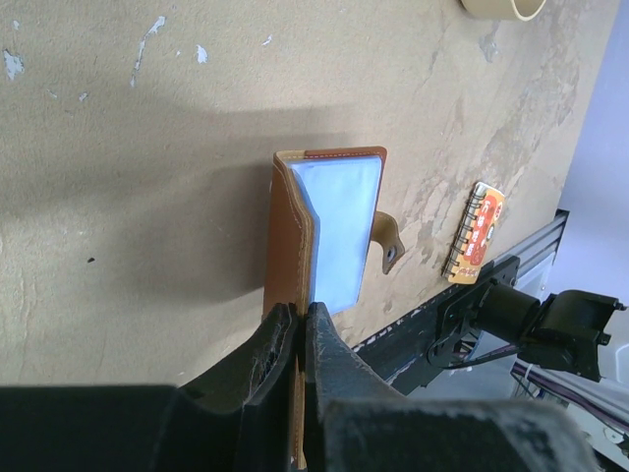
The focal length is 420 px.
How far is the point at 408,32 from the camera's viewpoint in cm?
27.6

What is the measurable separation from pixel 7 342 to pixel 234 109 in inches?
5.48

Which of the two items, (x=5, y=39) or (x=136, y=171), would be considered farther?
(x=136, y=171)

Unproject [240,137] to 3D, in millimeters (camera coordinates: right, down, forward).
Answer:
(-37, -50, 214)

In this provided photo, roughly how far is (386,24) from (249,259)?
6.54 inches

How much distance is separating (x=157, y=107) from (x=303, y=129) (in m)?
0.086

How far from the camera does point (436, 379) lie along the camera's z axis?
51.8 cm

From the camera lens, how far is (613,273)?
2.171ft

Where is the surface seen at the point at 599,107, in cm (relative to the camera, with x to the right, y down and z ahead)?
(42.8, -19.3, 62.0)

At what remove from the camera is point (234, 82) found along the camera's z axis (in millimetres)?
202

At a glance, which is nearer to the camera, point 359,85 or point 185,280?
point 185,280

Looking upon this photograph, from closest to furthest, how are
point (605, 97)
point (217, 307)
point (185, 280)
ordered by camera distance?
point (185, 280) → point (217, 307) → point (605, 97)

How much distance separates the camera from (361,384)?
0.077 m

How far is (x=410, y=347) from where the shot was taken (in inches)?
17.34

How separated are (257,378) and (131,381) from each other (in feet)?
0.553

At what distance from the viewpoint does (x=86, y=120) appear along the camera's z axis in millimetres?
164

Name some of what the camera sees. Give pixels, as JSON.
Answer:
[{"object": "brown leather folding card holder", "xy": [326, 220]}]

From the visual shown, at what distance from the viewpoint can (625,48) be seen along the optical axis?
1.896ft
